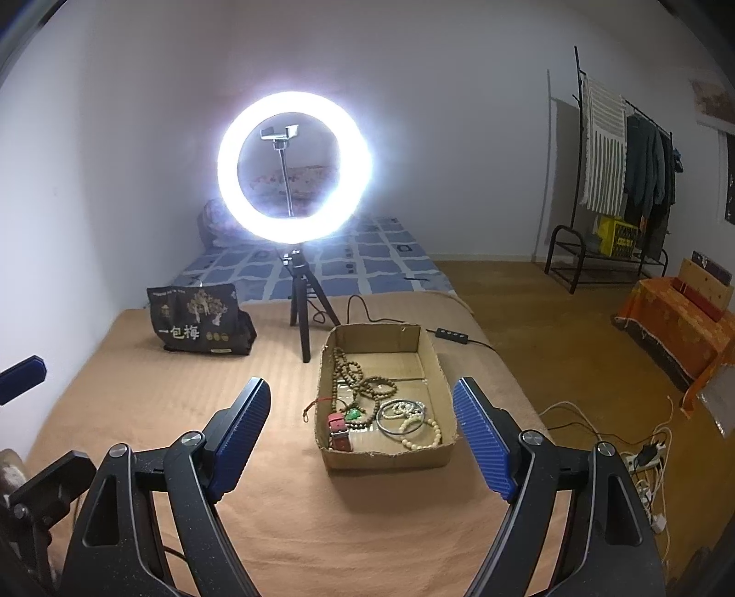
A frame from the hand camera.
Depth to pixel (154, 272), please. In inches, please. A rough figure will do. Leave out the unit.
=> 32
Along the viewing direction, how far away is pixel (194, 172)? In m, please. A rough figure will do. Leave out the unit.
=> 1.04
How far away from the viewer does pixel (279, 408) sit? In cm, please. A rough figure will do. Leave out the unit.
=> 41
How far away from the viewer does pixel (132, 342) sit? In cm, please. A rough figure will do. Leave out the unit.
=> 54
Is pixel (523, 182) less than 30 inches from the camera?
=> no
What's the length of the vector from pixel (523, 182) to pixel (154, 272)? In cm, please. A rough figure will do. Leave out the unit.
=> 219
